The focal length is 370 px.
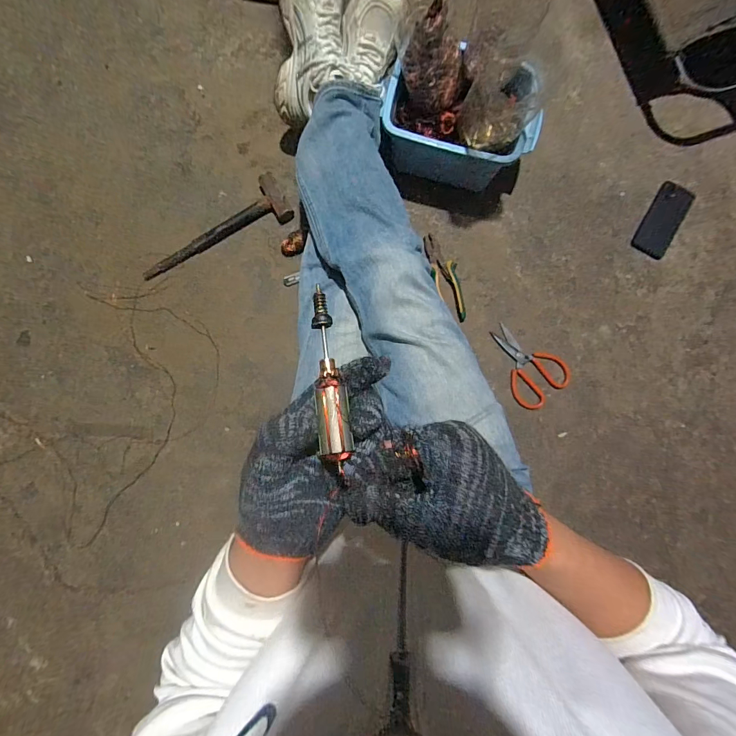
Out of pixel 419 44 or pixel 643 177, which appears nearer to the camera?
pixel 419 44

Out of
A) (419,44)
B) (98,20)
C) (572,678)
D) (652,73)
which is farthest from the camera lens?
(98,20)

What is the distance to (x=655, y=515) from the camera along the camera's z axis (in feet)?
2.584

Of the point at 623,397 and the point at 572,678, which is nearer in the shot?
the point at 572,678

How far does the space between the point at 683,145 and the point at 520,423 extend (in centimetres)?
67.0

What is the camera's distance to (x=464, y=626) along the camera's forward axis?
24.4 cm

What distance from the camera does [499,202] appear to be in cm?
78.8

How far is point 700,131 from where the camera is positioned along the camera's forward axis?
0.751 m

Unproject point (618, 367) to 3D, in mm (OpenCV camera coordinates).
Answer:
(538, -2, 786)

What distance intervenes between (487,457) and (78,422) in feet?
3.179

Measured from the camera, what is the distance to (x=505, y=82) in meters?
0.589

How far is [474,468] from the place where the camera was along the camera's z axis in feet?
0.687

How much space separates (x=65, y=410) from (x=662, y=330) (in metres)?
1.331

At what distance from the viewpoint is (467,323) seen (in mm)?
804

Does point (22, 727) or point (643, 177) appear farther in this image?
point (22, 727)

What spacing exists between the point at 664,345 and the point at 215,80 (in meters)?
1.133

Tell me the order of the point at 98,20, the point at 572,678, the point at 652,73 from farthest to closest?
the point at 98,20, the point at 652,73, the point at 572,678

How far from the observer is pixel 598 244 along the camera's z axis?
770mm

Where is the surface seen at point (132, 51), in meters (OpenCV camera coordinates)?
(-0.521, -0.699, 0.809)

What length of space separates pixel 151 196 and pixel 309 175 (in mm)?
425

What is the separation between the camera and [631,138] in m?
0.755

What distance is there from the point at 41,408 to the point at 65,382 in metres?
0.079

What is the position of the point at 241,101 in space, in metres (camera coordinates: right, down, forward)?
(-0.280, -0.592, 0.812)
